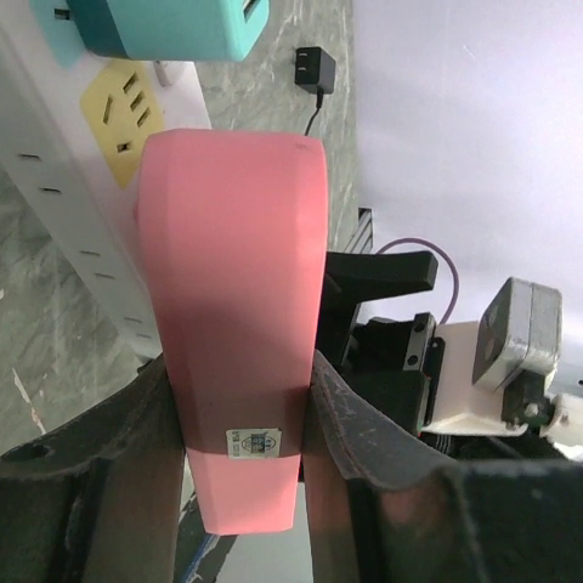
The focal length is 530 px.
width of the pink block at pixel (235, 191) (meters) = 0.029
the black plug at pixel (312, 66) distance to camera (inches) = 20.0
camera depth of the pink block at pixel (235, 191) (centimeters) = 8.2
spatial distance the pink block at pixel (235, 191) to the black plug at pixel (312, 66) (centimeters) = 47.5
